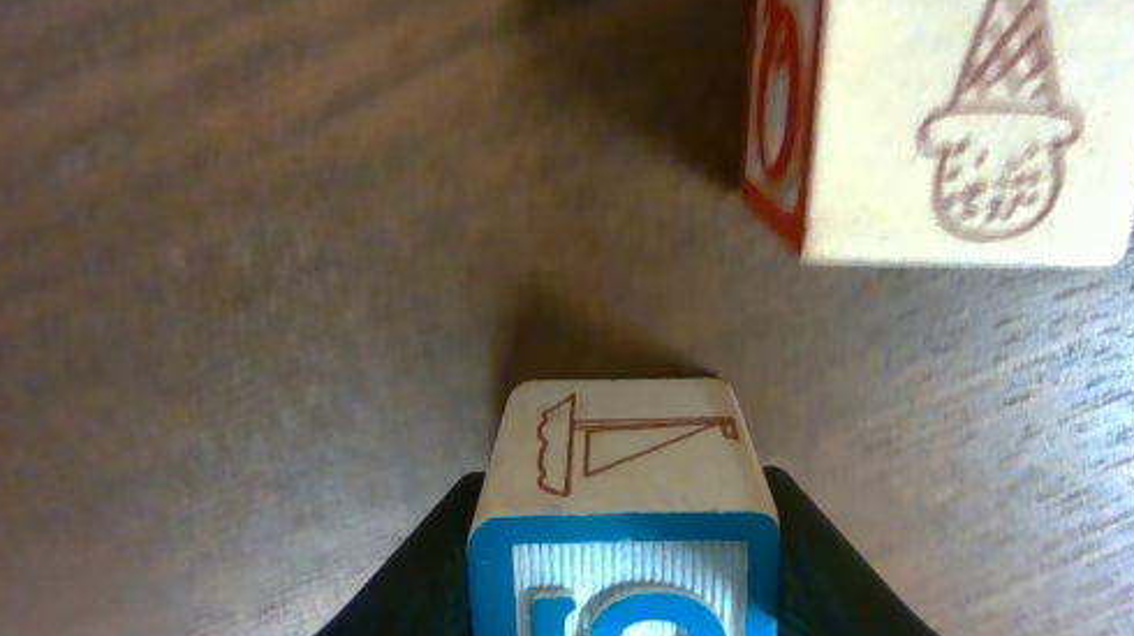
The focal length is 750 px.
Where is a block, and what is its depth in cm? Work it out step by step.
Location: (626, 519)
Edges: (475, 519), (776, 519)
Size in the image = 776 - 475 = 301 px
Physical size ≈ 2.9 cm
Depth = focal length × physical size / size in the image = 750 × 2.9 / 301 = 7.2 cm
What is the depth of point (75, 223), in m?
0.092
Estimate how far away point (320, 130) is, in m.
0.091
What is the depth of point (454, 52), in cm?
9.0
